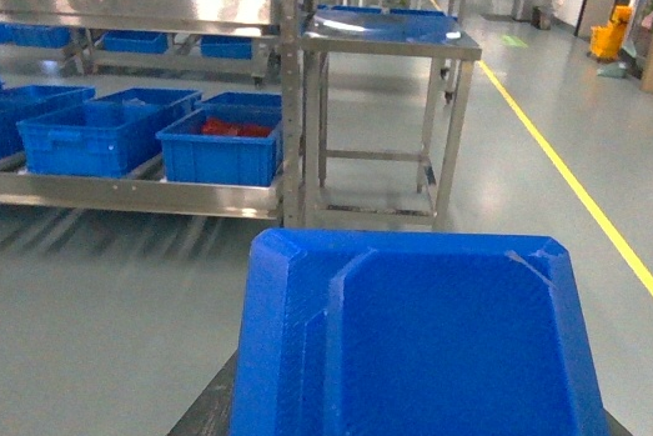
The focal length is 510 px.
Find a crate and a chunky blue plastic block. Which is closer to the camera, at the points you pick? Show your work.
Crate: at (196, 158), depth ~ 156.4 cm
Chunky blue plastic block: at (416, 382), depth ~ 6.3 cm
Depths: 6.3 < 156.4
Closer to the camera: chunky blue plastic block
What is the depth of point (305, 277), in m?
0.068
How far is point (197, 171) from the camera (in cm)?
158.4
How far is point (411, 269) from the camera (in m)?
0.066
